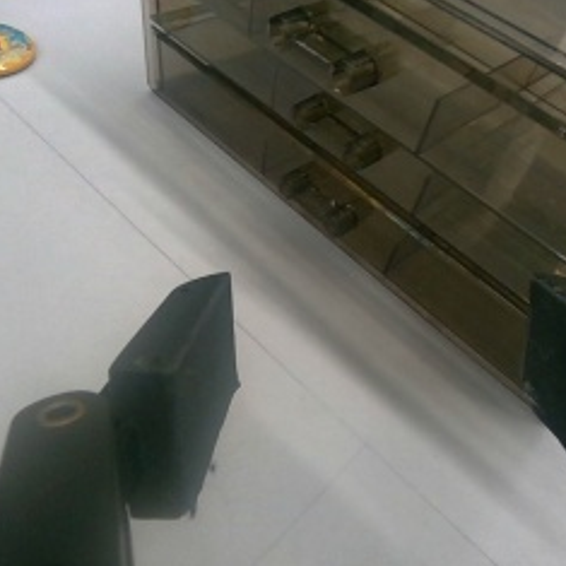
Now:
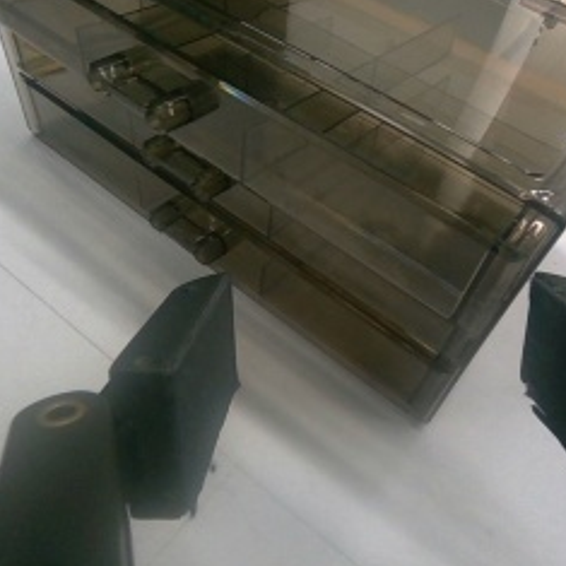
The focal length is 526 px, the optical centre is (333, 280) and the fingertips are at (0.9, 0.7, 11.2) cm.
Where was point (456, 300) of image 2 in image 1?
out of view
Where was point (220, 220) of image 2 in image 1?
[363, 192]
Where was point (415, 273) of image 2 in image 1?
out of view
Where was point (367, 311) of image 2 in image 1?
[514, 301]
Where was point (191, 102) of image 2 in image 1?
[377, 63]
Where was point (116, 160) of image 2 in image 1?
[246, 121]
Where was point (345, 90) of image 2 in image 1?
[554, 61]
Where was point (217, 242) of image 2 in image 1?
[349, 215]
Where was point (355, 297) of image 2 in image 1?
[503, 285]
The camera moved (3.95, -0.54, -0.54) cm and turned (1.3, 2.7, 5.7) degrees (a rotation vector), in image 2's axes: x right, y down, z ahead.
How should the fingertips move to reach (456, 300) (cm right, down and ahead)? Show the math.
Match in image 1: out of view, so can't triangulate
Depth ≈ 13.1 cm
Right of the camera = (x − centre x) × depth / focal length = (456 − 333) × 13.1 / 526 = 3.1 cm
Down from the camera = (y − centre y) × depth / focal length = (300 − 280) × 13.1 / 526 = 0.5 cm
Offset = (right, down, depth) − fingertips = (3.1, 0.5, 13.1) − (0.9, 0.7, 11.2) = (2.2, -0.2, 1.9) cm
Is that point where the fingertips would close? no
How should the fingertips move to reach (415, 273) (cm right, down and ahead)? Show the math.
Match in image 1: out of view, so can't triangulate
Depth ≈ 13.6 cm
Right of the camera = (x − centre x) × depth / focal length = (415 − 333) × 13.6 / 526 = 2.1 cm
Down from the camera = (y − centre y) × depth / focal length = (273 − 280) × 13.6 / 526 = -0.2 cm
Offset = (right, down, depth) − fingertips = (2.1, -0.2, 13.6) − (0.9, 0.7, 11.2) = (1.2, -0.9, 2.4) cm
Is that point where the fingertips would close? no
